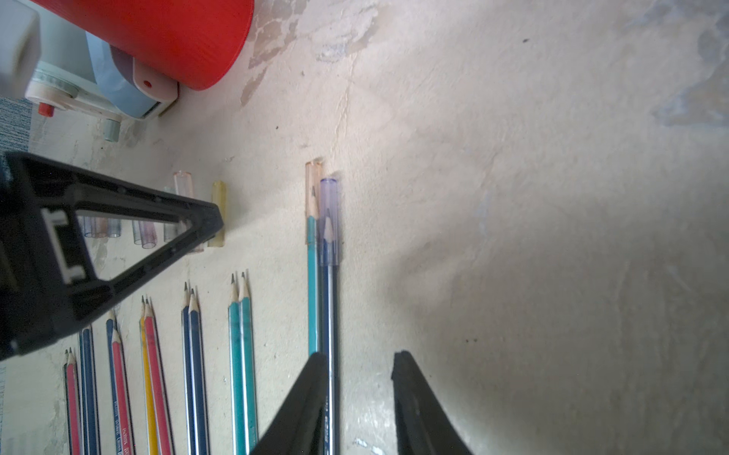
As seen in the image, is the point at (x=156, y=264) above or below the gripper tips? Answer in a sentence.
In the image, the point at (x=156, y=264) is above the gripper tips.
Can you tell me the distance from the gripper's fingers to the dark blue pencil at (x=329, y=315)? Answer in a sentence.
The Euclidean distance from the gripper fingertips to the dark blue pencil at (x=329, y=315) is 5.2 cm.
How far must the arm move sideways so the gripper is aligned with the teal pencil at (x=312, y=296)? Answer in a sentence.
For the fingers to line up with the teal pencil at (x=312, y=296), the hand should shift 2.8 cm to the left.
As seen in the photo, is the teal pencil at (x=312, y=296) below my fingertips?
No.
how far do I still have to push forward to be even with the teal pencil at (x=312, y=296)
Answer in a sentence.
Along where the gripper points, the separation between its tips and the teal pencil at (x=312, y=296) is 5.3 cm.
